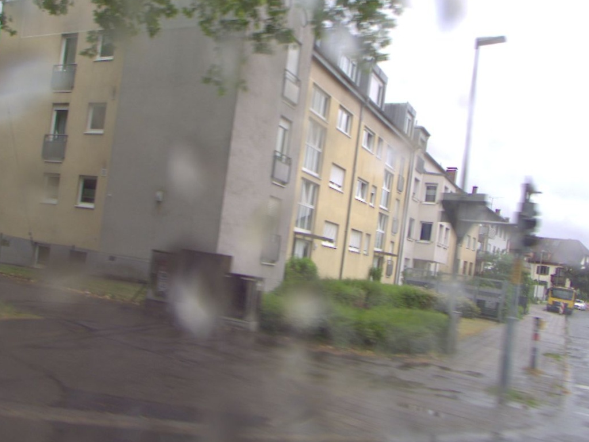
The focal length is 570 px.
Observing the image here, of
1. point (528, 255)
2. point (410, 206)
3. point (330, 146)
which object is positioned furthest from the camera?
point (410, 206)

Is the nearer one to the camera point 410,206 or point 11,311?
point 11,311

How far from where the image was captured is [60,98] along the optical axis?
22.2 m

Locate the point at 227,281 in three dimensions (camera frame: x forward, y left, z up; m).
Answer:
(11.50, 1.38, -1.18)

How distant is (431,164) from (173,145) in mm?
31121

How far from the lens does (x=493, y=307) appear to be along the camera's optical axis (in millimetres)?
28620

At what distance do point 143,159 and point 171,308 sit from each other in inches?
306

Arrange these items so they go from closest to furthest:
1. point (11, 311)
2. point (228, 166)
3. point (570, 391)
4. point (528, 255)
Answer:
point (11, 311) < point (528, 255) < point (570, 391) < point (228, 166)

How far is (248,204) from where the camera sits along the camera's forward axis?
18206 millimetres

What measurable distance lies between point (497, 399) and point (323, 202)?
18.3m

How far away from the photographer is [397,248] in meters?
39.3

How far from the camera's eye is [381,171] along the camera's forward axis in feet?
113

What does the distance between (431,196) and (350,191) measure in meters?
18.0

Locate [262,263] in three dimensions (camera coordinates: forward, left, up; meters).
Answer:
(19.43, 1.13, -1.41)

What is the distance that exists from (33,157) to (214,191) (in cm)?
1003

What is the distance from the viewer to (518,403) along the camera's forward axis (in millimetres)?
8922

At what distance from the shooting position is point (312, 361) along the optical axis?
11.4 meters

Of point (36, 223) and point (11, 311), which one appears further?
point (36, 223)

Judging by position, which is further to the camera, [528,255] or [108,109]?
[108,109]

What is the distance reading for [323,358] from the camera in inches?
387

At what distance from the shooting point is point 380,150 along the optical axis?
34.3 metres

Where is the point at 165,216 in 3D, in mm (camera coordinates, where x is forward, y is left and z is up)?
(17803, 4112, 141)

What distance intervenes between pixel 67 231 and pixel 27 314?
13.6m
